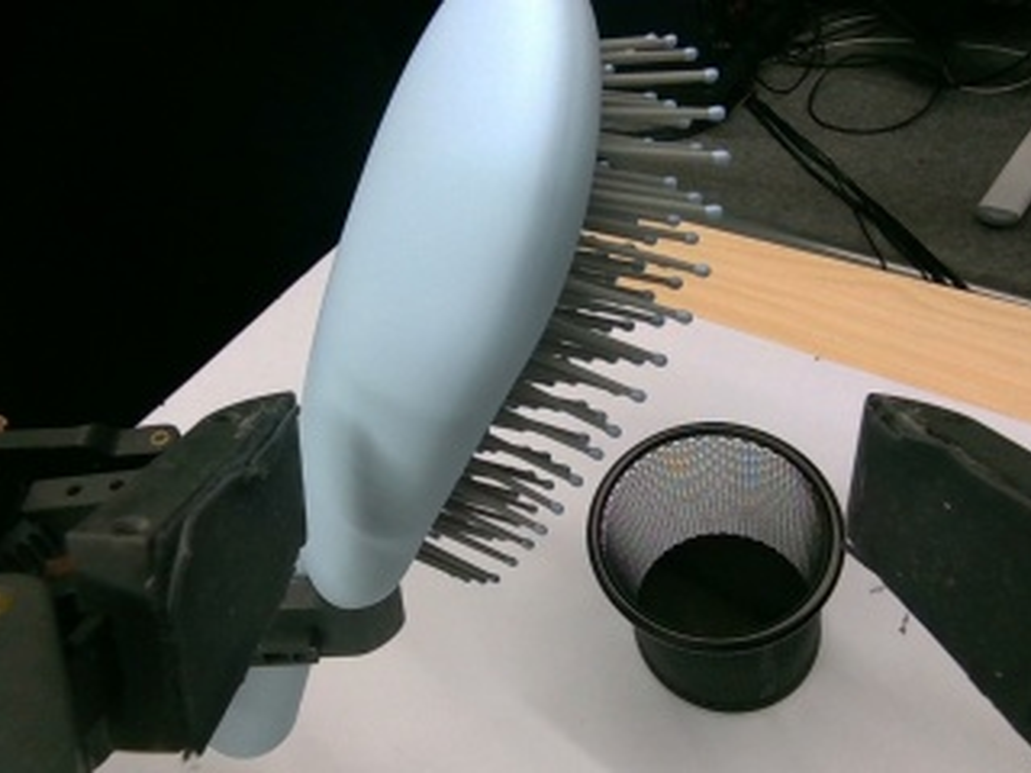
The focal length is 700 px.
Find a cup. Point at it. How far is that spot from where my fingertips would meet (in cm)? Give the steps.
Where the fingertips would meet: pixel (568, 425), depth ≈ 11.2 cm
Cup: pixel (716, 516), depth ≈ 33.2 cm
Forward = object depth − fingertip depth = 33.2 − 11.2 = 22.0 cm
Right of the fingertips ≈ 8.8 cm
Down from the fingertips ≈ 5.6 cm
Straight-line distance = √(forward² + right² + down²) = √(22.0² + 8.8² + 5.6²) = 24.3 cm
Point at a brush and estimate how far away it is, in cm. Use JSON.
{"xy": [443, 465], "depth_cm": 10.6}
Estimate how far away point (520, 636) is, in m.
0.35
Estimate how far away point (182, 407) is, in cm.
52.7
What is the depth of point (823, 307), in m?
0.45
